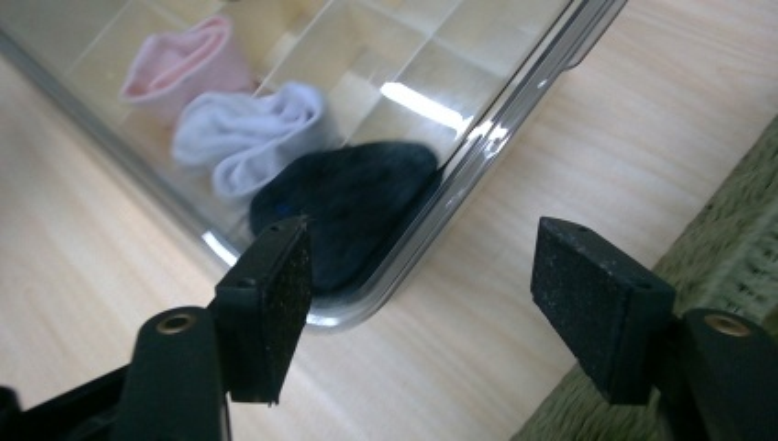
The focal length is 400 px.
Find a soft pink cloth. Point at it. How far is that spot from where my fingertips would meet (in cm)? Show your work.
Where the fingertips would meet: at (419, 243), depth ~ 11.2 cm
Soft pink cloth: at (189, 63), depth ~ 18.4 cm
Ahead = object depth - fingertip depth = 18.4 - 11.2 = 7.2 cm
Right of the fingertips ~ -10.1 cm
Down from the fingertips ~ -7.9 cm
Total distance = sqrt(ahead**2 + right**2 + down**2) = sqrt(7.2**2 + (-10.1)**2 + (-7.9)**2) = 14.7 cm
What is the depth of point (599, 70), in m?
0.22
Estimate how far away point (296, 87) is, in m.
0.16
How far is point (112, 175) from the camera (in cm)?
27.1
